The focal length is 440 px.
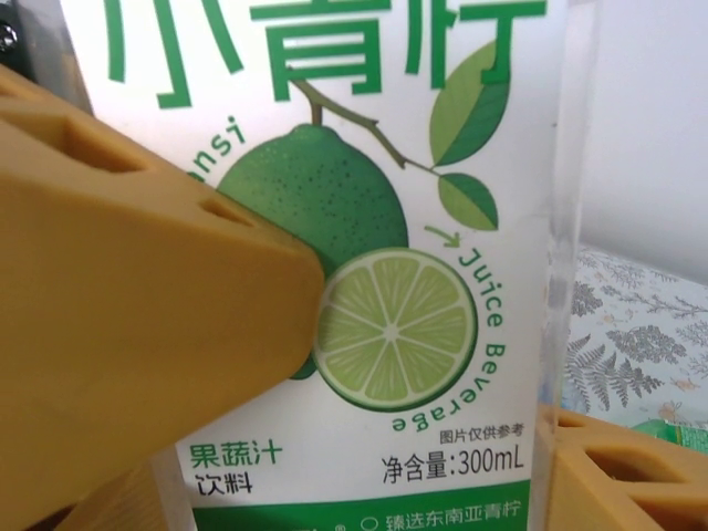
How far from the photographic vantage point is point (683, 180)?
520 millimetres

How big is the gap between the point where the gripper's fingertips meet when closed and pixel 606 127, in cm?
58.4

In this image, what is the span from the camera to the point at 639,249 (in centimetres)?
60.1

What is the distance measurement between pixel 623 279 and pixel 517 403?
0.583m

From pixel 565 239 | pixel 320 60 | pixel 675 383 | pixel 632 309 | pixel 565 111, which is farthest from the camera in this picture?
pixel 565 239

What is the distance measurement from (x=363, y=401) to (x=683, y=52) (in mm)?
573

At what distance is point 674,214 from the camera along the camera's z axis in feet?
1.797

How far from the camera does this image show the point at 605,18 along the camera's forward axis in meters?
0.477

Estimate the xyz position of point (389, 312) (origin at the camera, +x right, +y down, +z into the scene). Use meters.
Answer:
(0.004, 0.006, 0.056)

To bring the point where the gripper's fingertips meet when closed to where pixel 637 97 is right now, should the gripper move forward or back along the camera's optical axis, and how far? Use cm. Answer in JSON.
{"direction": "forward", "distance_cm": 40.7}

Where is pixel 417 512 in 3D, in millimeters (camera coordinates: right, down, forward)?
(9, 38, 66)

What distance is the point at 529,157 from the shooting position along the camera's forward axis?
5.1 centimetres

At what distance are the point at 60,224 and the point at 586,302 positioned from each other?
58.7cm

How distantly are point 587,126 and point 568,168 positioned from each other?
0.065m

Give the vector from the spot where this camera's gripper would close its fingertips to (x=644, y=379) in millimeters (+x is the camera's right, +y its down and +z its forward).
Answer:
(298, 85, 352)

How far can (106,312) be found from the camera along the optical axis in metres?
0.036

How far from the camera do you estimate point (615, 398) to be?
1.430 feet

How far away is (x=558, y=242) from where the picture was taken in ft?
2.012

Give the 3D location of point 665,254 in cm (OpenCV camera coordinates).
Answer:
(41.9, -1.3, 58.3)

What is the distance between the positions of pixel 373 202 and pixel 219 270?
0.064ft

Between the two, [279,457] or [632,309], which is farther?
[632,309]

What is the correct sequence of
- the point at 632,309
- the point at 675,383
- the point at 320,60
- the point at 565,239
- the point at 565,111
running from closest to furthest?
the point at 320,60 → the point at 675,383 → the point at 632,309 → the point at 565,111 → the point at 565,239

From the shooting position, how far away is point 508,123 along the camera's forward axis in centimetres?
4.9

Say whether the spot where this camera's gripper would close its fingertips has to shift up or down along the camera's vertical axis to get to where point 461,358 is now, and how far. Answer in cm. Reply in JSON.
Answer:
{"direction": "up", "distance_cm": 2.1}

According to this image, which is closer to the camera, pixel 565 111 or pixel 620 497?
pixel 620 497

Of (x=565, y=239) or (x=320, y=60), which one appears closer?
(x=320, y=60)

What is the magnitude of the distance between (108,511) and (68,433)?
1.24 inches
